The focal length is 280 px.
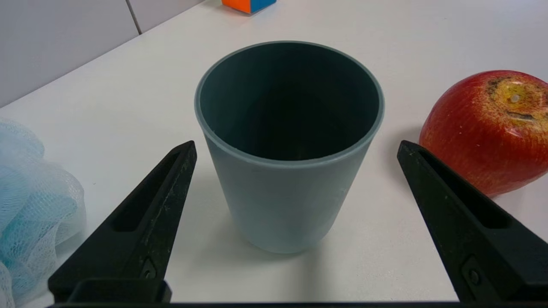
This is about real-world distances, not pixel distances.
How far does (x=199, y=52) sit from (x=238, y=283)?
0.241m

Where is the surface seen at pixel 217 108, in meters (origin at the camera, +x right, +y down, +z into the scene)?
(-0.024, -0.021, 0.120)

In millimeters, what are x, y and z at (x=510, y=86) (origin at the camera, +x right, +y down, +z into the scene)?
(137, -40, 158)

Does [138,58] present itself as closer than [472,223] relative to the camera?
No

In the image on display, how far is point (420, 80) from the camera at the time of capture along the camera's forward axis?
27.1cm

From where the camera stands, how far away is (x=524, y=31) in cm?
32.8

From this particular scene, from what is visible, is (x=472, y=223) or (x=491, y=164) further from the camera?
(x=491, y=164)

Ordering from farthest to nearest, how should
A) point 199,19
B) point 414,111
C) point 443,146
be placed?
point 199,19, point 414,111, point 443,146

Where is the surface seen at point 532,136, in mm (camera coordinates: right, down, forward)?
(138, -10, 145)

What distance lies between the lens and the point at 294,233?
0.432 feet

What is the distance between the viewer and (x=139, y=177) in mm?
203

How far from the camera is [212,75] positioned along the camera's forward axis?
11.0cm

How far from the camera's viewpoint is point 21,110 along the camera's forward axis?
0.245 metres

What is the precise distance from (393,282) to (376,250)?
19 mm

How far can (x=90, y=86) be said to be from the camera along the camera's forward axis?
0.869 ft

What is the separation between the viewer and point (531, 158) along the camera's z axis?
5.85 inches

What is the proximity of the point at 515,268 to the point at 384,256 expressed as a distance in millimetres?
110

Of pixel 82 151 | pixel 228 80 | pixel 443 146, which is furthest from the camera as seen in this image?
pixel 82 151

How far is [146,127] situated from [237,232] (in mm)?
125

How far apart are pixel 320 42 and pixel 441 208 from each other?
0.264 m

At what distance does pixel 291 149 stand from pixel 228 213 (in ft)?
0.200

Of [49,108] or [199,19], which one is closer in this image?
[49,108]

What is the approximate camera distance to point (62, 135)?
0.227 m
